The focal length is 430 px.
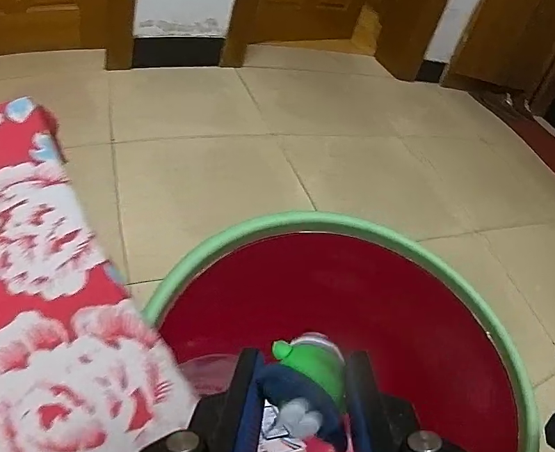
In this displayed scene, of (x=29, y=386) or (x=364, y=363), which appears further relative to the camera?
(x=29, y=386)

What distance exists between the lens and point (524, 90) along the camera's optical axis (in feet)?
7.28

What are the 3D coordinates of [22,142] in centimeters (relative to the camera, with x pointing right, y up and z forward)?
(-18.0, 6.0, 25.9)

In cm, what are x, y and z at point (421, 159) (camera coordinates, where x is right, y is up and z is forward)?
(50.9, 24.0, 145.0)

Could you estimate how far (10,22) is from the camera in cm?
132.6

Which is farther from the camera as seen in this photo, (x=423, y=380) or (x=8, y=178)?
(x=423, y=380)

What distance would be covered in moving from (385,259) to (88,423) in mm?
222

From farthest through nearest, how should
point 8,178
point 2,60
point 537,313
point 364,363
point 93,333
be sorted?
point 2,60
point 537,313
point 8,178
point 93,333
point 364,363

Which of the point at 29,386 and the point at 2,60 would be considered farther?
the point at 2,60

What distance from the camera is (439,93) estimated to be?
6.497 feet

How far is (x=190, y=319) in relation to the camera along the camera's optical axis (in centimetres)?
27.1

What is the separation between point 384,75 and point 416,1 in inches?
16.41

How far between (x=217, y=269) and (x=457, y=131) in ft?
5.61

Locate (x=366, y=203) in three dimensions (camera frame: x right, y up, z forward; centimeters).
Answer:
(25.2, 6.4, 119.3)

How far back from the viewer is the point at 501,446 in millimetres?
212

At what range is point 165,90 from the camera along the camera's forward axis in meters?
1.41

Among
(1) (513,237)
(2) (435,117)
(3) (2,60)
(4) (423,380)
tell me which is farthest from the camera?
(2) (435,117)

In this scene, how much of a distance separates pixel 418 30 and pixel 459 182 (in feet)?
2.90

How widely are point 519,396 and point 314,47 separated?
80.09 inches

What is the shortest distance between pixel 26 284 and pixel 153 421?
0.313 ft

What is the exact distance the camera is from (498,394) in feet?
0.78

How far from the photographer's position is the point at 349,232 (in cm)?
29.1

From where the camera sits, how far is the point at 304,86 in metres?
1.64
